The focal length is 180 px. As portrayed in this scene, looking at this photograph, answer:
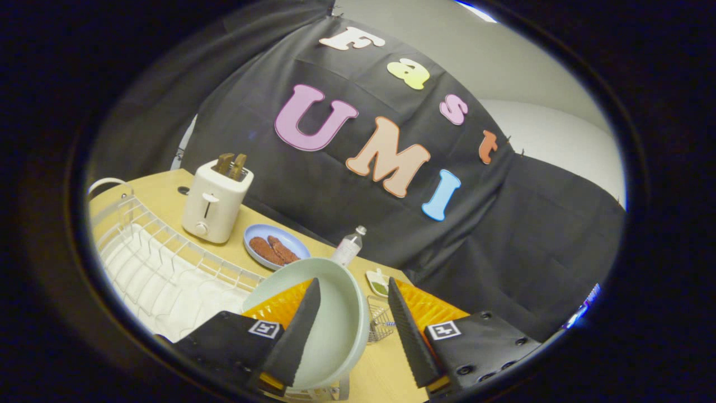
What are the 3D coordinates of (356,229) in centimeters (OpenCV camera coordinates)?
(-1.3, 7.0, 52.9)

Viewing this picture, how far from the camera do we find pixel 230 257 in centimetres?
35.3

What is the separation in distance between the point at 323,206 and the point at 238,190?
1.565ft

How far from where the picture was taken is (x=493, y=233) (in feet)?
3.327

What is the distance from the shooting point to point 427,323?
7.8cm

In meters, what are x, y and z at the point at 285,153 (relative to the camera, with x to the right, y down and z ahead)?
(-0.321, -0.266, 0.694)

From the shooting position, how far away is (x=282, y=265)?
0.429 meters

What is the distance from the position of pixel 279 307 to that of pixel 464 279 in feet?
4.086

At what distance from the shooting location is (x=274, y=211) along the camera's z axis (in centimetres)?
75.8

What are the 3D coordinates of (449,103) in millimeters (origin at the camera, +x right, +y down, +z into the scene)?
(538, -733, 846)

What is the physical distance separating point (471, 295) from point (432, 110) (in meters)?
1.304

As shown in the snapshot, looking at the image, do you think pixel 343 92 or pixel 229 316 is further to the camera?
pixel 343 92

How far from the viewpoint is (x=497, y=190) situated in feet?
3.640

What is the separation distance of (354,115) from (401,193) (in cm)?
48.4

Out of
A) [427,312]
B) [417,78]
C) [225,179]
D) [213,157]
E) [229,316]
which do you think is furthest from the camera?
[417,78]

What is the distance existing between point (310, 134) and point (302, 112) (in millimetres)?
126

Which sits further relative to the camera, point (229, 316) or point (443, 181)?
point (443, 181)

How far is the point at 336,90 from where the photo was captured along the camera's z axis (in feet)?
2.186

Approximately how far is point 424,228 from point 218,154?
1.128 metres

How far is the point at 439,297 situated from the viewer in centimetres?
101.9

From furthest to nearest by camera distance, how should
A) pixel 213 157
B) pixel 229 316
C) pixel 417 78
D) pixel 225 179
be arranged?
pixel 417 78 > pixel 213 157 > pixel 225 179 > pixel 229 316

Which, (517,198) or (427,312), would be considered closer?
(427,312)

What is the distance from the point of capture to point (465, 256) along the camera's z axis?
107.2cm
